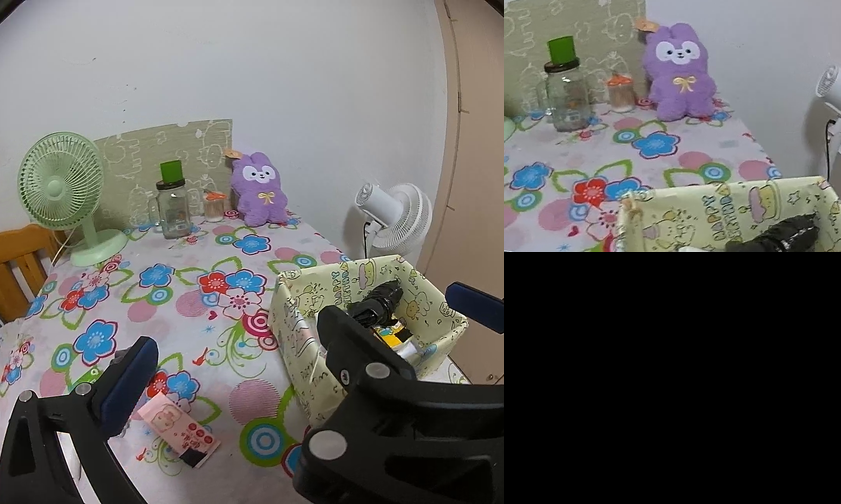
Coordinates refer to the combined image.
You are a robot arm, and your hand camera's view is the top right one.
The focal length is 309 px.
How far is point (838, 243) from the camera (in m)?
0.225
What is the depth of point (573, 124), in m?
0.612
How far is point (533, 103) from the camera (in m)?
0.724
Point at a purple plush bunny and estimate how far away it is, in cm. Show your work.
Location: (682, 74)
Opposite edges: (647, 79), (708, 67)
Size in pixels = sqrt((708 - 647)^2 + (79 - 67)^2) = 62 px
Real size ≈ 12.9 cm
Distance from the camera = focal length * real size / size in pixels = 309 * 12.9 / 62 = 64.3 cm
